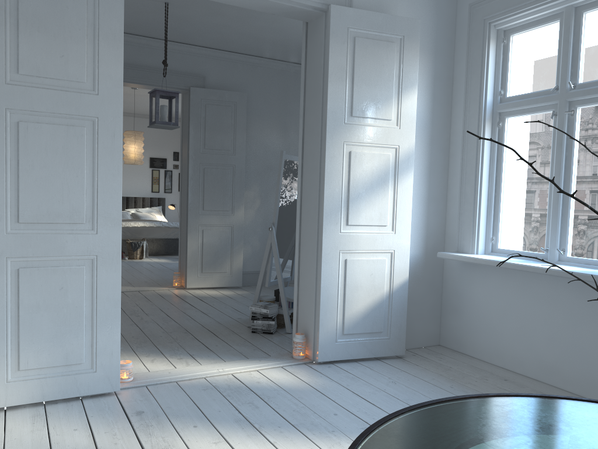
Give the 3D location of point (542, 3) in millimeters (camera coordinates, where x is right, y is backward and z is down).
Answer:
(1511, -3209, -1429)

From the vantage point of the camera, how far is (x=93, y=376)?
9.06 ft

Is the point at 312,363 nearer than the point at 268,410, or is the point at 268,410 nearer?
the point at 268,410

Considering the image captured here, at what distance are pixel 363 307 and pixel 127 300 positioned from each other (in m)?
2.88

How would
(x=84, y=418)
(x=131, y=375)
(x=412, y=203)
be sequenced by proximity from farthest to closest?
(x=412, y=203), (x=131, y=375), (x=84, y=418)

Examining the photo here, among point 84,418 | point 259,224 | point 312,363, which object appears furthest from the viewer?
point 259,224

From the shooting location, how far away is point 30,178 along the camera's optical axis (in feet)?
8.37

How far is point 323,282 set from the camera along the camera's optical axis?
3.43 metres

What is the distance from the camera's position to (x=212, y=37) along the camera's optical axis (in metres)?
5.60

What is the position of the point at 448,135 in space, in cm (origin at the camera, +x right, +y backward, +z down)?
(114, -395, -75)

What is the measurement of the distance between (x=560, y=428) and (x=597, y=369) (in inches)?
73.6

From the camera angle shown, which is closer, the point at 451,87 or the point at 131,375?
the point at 131,375

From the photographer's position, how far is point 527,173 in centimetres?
346

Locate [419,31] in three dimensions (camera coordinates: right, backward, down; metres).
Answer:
(0.82, -3.53, -1.38)

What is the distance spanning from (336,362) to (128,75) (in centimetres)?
396

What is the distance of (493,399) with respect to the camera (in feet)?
5.27

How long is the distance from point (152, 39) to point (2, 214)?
3.76 meters

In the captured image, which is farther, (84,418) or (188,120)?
(188,120)

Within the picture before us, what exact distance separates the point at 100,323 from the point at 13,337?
41 cm

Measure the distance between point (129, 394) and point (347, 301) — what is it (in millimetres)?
1480

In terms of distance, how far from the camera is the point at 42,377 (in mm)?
2646

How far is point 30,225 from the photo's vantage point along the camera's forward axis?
2.57m

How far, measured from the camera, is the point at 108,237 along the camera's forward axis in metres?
2.75
